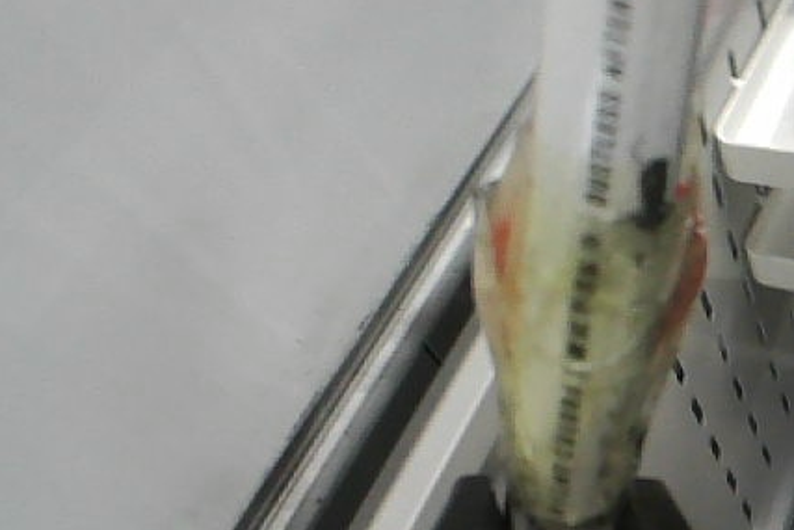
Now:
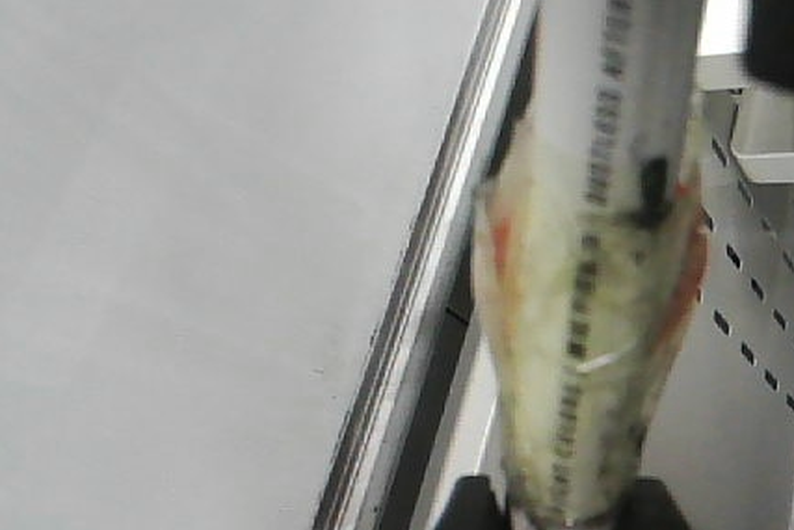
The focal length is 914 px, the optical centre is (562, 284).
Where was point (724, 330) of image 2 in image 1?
[697, 418]
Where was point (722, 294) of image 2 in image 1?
[703, 383]
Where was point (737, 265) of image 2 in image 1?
[724, 357]
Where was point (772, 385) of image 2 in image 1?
[732, 487]
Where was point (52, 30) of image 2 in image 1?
out of view
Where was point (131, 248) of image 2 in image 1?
[149, 161]
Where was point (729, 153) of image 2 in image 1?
[742, 248]
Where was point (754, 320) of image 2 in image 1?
[728, 418]
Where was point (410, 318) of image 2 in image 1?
[404, 315]
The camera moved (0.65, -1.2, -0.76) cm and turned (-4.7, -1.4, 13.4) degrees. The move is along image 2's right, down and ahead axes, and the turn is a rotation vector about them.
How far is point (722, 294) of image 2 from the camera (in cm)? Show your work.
In image 1: (703, 383)
Lens distortion: small
Corrected for the turn = (703, 383) rotated by (4.7, 1.4, -13.4) degrees = (736, 271)
Parallax in y = 271 − 294 = -23 px
Pixels from centre = 271 − 284 = -13 px
Depth = (focal length × move down − pixels from centre × move ahead) ÷ parallax = (914 × (-1.2) − (-13) × (-0.76)) ÷ (-23) = (-1096.8 − 9.88) ÷ (-23) = -1106.68 ÷ (-23) = 48.1 cm
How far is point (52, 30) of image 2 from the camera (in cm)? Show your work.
In image 1: out of view, so can't triangulate
Estimated depth ≈ 17.2 cm
